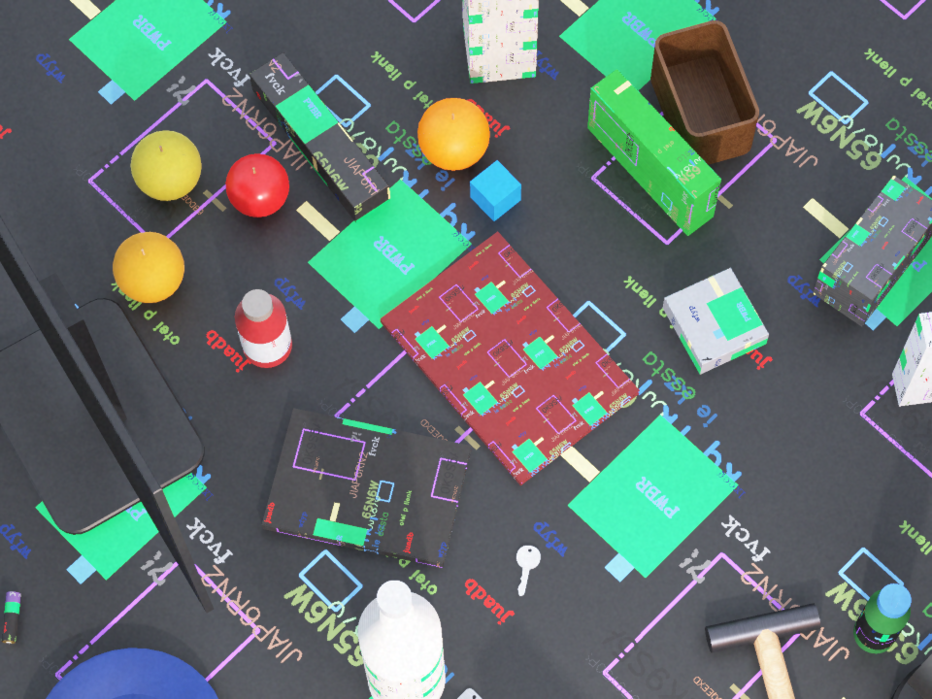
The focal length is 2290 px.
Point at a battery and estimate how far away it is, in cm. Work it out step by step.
Pixel: (11, 617)
Edges: (8, 643), (13, 591)
Size in pixels = √((13 - 8)² + (643 - 591)²) = 52 px
Actual size ≈ 5.2 cm
Depth = focal length · actual size / size in pixels = 2290 · 5.2 / 52 = 229.0 cm
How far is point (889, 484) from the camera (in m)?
2.327
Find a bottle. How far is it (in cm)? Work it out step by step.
Pixel: (402, 645)
Edges: (360, 644), (441, 637)
Size in pixels = √((441 - 360)² + (644 - 637)²) = 81 px
Actual size ≈ 7.4 cm
Depth = focal length · actual size / size in pixels = 2290 · 7.4 / 81 = 209.2 cm
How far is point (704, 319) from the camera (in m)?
2.365
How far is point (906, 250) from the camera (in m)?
2.343
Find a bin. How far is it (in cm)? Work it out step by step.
Pixel: (705, 90)
Edges: (678, 29), (729, 159)
Size in pixels = √((729 - 678)² + (159 - 29)²) = 140 px
Actual size ≈ 14.8 cm
Depth = focal length · actual size / size in pixels = 2290 · 14.8 / 140 = 242.1 cm
